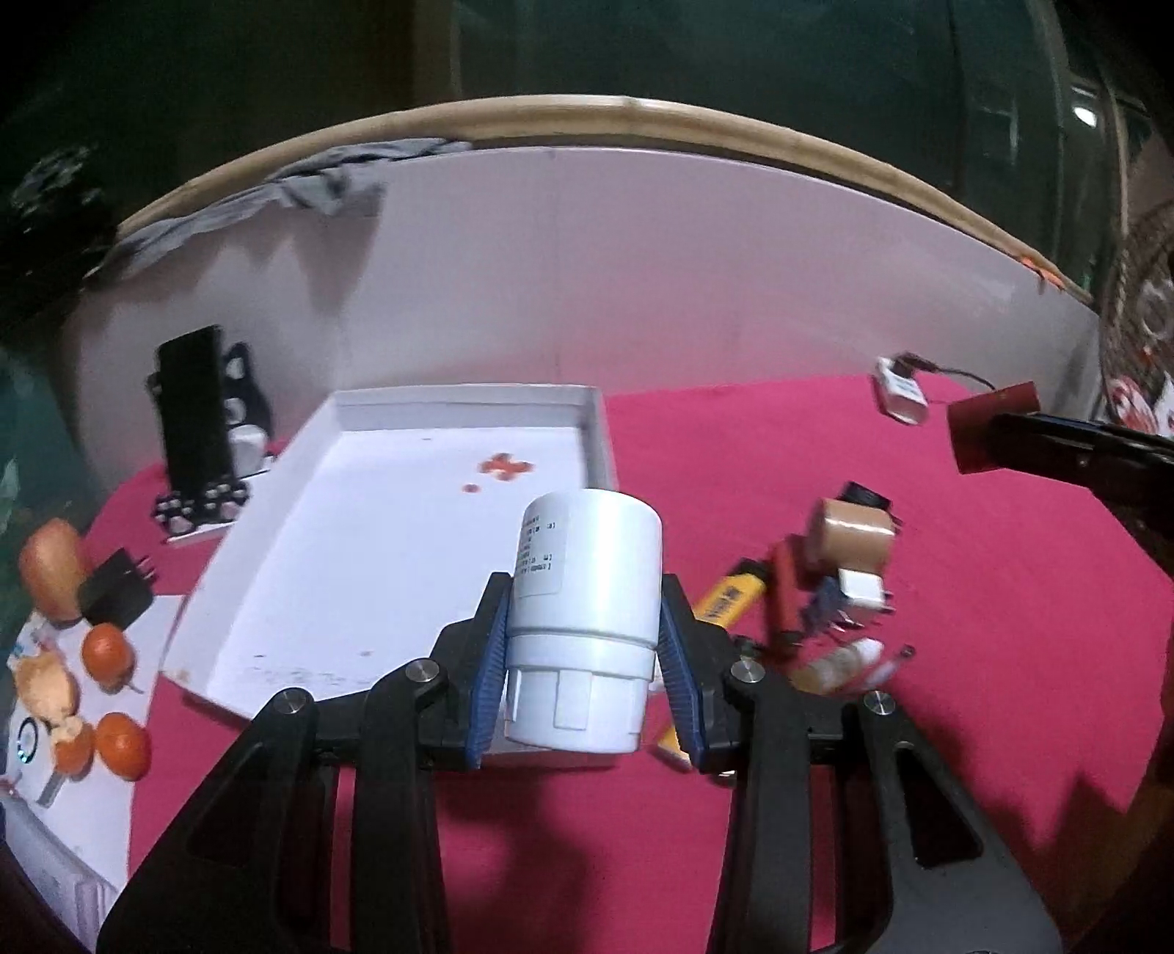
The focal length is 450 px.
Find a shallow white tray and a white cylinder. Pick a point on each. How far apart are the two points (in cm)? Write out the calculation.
Shallow white tray: at (365, 544), depth: about 28.7 cm
White cylinder: at (585, 604), depth: about 9.1 cm
Offset across the image: about 15.2 cm
Depth offset = 28.7 - 9.1 = 19.6 cm
Straight-line distance = sqrt(offset across the image^2 + depth offset^2) = sqrt(15.2^2 + 19.6^2) = 24.8 cm
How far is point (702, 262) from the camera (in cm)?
39.4
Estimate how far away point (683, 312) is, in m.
0.420
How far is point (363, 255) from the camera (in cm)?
31.5
